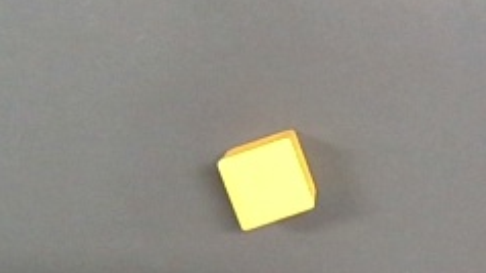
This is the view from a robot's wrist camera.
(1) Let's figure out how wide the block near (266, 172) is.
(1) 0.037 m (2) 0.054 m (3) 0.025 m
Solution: (2) 0.054 m
